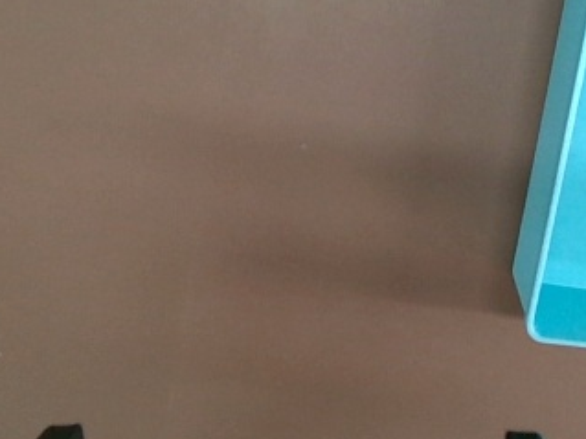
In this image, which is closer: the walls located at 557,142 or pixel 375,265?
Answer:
the walls located at 557,142
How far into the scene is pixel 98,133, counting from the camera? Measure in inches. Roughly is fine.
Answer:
23 in
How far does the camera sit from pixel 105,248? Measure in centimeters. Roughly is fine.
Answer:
62 cm
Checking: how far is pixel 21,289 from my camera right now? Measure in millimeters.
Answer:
640 mm
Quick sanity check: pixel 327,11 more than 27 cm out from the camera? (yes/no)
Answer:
yes
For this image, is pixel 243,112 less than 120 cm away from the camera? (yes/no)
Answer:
yes
